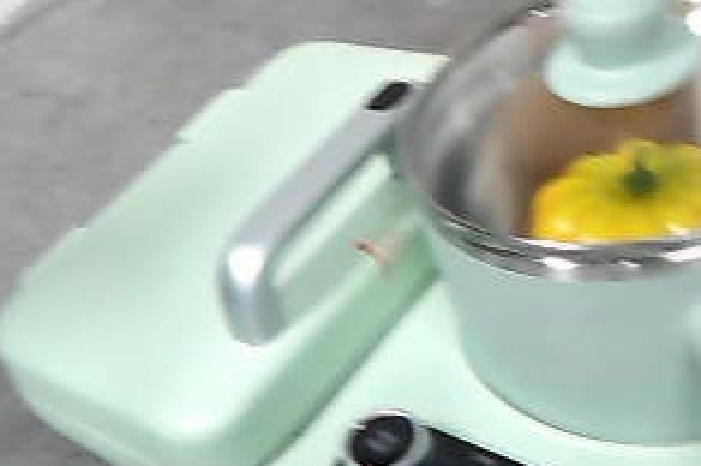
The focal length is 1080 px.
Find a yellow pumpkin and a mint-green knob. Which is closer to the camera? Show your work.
Yellow pumpkin: pixel (644, 188), depth ≈ 39.6 cm
Mint-green knob: pixel (622, 51), depth ≈ 34.6 cm
Comparison: 34.6 < 39.6
Answer: mint-green knob
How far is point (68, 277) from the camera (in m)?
0.515
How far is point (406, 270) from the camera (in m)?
0.461
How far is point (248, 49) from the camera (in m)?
0.808
